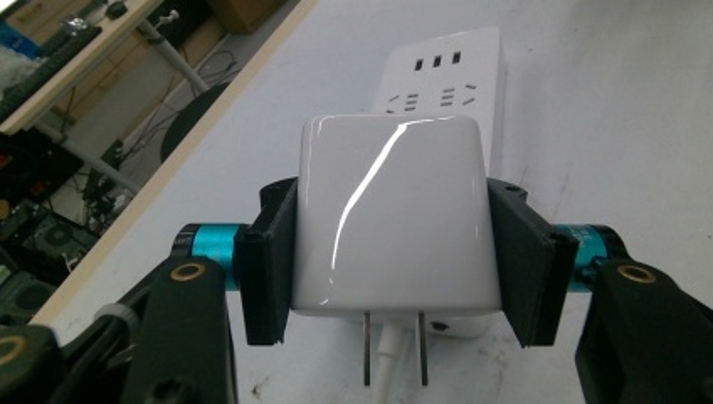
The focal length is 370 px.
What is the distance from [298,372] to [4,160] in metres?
2.598

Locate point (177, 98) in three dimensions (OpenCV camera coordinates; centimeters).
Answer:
(-110.2, -63.5, 223.1)

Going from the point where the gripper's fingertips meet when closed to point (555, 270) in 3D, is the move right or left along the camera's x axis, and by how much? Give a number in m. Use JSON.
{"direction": "right", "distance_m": 0.023}

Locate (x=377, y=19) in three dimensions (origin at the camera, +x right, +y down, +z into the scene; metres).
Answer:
(0.023, -0.200, 0.400)

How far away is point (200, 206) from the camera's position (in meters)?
0.339

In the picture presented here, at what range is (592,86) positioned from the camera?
0.768 feet

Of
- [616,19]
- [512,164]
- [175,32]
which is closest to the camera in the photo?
[512,164]

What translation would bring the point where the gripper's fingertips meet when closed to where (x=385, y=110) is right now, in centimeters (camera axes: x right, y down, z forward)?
(1.1, -7.2, 14.5)

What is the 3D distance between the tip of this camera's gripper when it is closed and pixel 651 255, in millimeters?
140

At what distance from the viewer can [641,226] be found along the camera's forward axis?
0.177m

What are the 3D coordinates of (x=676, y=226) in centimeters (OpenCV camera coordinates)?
(15.1, 1.2, 17.1)

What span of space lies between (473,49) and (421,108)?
0.061 m

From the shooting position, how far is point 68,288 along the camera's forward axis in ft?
1.167

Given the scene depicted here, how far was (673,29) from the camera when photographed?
0.766ft

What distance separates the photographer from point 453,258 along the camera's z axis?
0.074 m

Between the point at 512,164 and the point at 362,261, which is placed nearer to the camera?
the point at 362,261

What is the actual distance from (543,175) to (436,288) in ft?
0.566

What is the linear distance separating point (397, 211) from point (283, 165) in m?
0.257

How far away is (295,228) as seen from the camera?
79 millimetres

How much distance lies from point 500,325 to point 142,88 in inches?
73.99

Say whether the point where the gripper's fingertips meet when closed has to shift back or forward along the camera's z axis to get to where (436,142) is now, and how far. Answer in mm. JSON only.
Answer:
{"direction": "back", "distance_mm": 30}

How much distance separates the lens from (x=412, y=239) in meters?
0.075

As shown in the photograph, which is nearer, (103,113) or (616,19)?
(616,19)

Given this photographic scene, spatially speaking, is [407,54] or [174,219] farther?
[174,219]

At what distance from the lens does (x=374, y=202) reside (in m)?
0.078

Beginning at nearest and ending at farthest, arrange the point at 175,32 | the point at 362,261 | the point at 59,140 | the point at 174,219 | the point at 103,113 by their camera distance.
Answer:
1. the point at 362,261
2. the point at 174,219
3. the point at 59,140
4. the point at 103,113
5. the point at 175,32

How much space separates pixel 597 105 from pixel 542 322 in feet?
0.703
